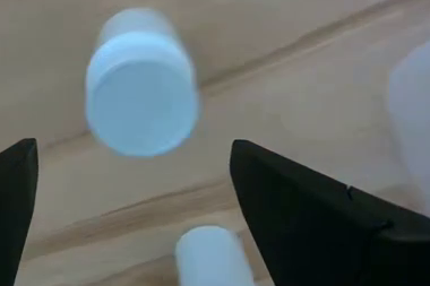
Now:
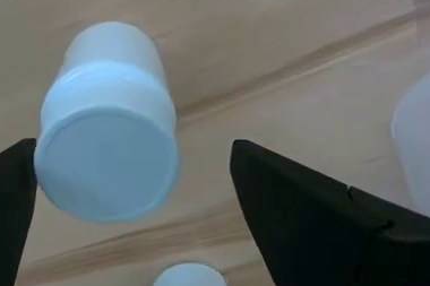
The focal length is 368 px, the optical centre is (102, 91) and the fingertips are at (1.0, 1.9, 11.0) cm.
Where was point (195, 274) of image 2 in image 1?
[213, 234]
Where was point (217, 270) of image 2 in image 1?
[233, 232]
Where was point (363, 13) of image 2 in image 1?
out of view
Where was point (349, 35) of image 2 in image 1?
[341, 17]
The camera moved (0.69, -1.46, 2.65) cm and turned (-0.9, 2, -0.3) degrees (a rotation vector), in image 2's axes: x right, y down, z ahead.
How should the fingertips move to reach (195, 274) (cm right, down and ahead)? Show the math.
In image 1: (213, 234)
Lens distortion: small
Corrected for the turn = (213, 234) rotated by (0.9, -2, 0.3) degrees = (198, 227)
Shift in y = 227 − 274 = -47 px
Pixels from centre = 227 − 91 = 136 px
Depth = (focal length × move down − pixels from centre × move ahead) ÷ shift = (368 × (-1.46) − 136 × 2.65) ÷ (-47) = (-537.28 − 360.4) ÷ (-47) = -897.68 ÷ (-47) = 19.1 cm
Right of the camera = (x − centre x) × depth ÷ focal length = (195 − 102) × 19.1 ÷ 368 = 4.8 cm
Down from the camera = (y − centre y) × depth ÷ focal length = (274 − 91) × 19.1 ÷ 368 = 9.5 cm
Offset = (right, down, depth) − fingertips = (4.8, 9.5, 19.1) − (1.0, 1.9, 11.0) = (3.8, 7.6, 8.1) cm
Would closing now pinch that exact spot? no
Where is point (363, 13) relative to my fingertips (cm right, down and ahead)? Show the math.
In image 1: out of view, so can't triangulate
Estimated depth ≈ 14.7 cm
Right of the camera ≈ 10.6 cm
Down from the camera ≈ -3.2 cm
Offset = (right, down, depth) − fingertips = (10.6, -3.2, 14.7) − (1.0, 1.9, 11.0) = (9.6, -5.1, 3.7) cm
Would closing now pinch that exact spot? no
